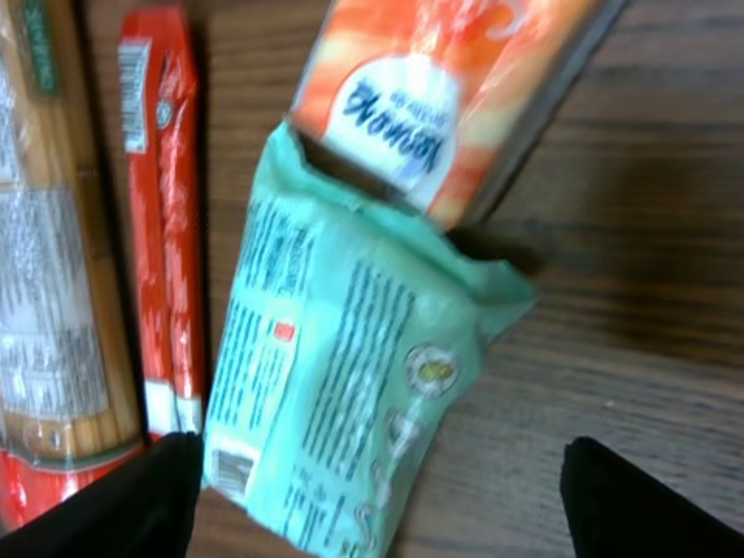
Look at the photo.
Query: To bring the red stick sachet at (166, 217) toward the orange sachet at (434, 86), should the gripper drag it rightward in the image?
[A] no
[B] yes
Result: B
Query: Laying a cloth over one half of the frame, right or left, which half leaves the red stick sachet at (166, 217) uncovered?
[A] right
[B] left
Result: A
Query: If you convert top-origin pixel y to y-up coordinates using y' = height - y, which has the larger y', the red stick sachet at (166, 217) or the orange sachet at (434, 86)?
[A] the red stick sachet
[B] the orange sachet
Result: B
